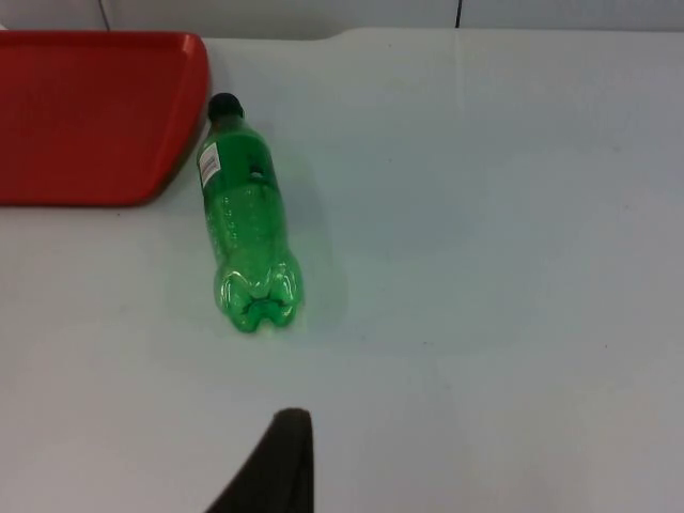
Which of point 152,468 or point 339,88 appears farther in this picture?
point 339,88

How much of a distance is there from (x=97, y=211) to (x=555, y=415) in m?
0.397

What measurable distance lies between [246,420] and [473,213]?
0.259 m

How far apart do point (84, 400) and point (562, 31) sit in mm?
617

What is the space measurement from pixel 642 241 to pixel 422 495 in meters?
0.283

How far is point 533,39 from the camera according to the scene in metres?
0.718

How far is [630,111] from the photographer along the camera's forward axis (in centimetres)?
63.4

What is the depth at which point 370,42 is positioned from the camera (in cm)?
71.8

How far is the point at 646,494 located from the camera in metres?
0.396

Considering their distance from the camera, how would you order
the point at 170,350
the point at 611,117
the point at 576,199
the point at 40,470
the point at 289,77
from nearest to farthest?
the point at 40,470
the point at 170,350
the point at 576,199
the point at 611,117
the point at 289,77

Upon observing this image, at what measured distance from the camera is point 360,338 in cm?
47.1

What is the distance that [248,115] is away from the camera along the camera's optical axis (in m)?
0.638

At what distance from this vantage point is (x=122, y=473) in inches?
16.08

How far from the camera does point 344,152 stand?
0.602m

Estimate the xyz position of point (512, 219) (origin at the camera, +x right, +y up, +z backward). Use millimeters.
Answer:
(143, 46, -544)

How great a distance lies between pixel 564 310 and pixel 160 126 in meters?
0.401

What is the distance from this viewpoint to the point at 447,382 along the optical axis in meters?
0.447

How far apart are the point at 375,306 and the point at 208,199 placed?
0.498 feet

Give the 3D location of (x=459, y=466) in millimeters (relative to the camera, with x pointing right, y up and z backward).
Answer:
(74, -120, -409)

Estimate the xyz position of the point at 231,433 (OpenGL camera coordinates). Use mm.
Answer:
(-71, -103, -425)

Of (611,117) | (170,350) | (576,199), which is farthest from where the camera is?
(611,117)

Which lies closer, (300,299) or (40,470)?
(40,470)

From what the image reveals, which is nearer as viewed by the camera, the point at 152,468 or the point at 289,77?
the point at 152,468
